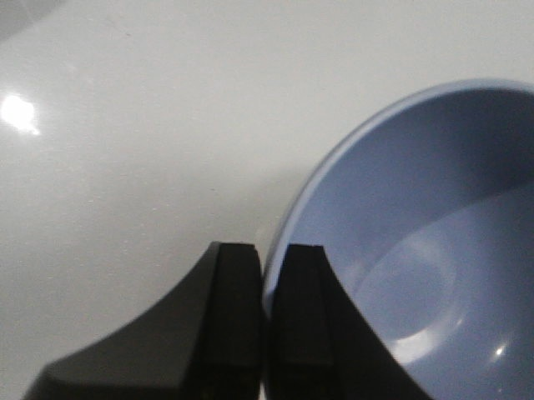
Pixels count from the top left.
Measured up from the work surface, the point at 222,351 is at 22.3cm.
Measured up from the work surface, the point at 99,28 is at 0.0cm.
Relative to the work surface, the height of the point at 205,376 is 22.4cm.
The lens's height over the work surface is 30.3cm.
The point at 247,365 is 22.7cm above the work surface.
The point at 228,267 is 19.7cm above the work surface.
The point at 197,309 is 21.7cm above the work surface.
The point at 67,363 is 23.0cm above the work surface.
